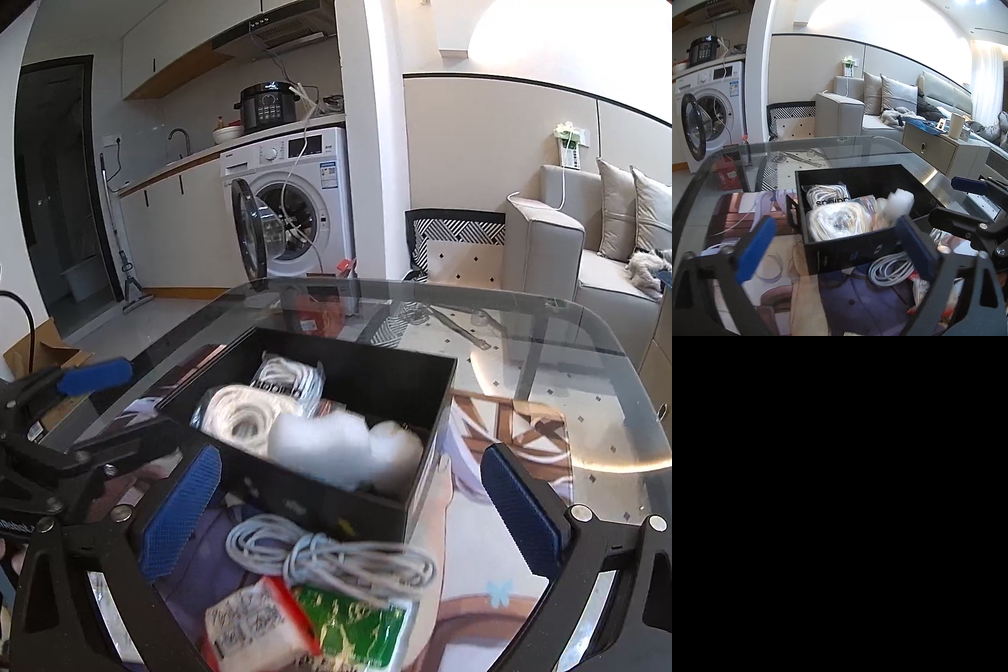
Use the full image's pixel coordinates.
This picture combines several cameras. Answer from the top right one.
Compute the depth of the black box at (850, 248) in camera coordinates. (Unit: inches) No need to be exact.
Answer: I'd say 5 in.
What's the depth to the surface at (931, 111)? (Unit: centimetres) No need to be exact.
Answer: 150 cm, roughly.
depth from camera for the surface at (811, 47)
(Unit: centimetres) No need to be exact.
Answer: The surface at (811, 47) sits about 127 cm away.
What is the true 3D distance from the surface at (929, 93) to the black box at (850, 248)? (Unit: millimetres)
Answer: roughly 2378 mm
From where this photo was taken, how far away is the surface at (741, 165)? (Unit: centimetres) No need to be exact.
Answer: I'd say 35 cm.
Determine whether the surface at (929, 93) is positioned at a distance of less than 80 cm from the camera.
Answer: nope
